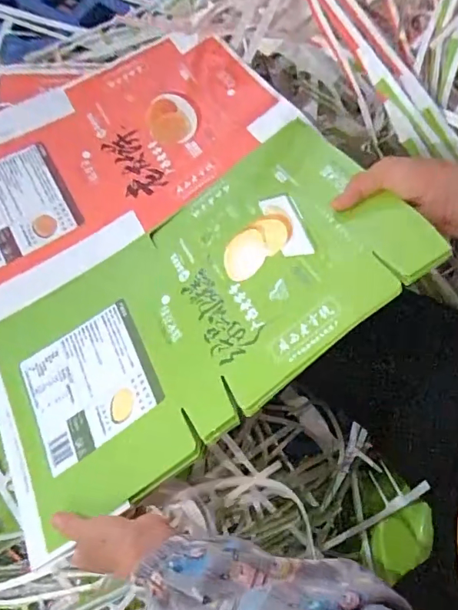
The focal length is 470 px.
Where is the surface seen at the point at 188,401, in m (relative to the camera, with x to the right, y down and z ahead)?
(-0.038, 0.094, 0.438)

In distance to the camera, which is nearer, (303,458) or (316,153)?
(316,153)

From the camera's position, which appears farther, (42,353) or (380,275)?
(42,353)

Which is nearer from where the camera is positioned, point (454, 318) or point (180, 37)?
point (454, 318)

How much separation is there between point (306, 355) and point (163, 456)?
165 mm

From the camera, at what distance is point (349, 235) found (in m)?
0.43

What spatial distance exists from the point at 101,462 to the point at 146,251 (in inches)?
10.21

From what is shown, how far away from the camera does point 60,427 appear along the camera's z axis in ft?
1.63

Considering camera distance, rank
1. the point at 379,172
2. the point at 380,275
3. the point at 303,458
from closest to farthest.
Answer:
the point at 380,275 → the point at 379,172 → the point at 303,458

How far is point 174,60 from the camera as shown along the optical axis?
757mm

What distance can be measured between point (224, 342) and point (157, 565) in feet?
0.68

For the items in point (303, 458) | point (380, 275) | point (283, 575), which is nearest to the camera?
point (283, 575)

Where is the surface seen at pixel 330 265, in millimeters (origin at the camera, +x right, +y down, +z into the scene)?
(90, -31, 424)

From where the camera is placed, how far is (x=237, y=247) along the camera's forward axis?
1.661 ft

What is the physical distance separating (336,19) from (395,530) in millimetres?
589

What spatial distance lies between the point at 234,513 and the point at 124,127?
21.77 inches

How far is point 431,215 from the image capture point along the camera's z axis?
426mm

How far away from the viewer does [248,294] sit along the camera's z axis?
46.3 cm

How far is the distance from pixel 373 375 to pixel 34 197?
19.98 inches

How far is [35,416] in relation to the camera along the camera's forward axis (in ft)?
1.69

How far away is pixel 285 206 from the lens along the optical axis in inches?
19.92

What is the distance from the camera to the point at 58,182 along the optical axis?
68.3 centimetres

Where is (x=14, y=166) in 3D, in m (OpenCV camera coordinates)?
(-0.295, -0.182, 0.703)
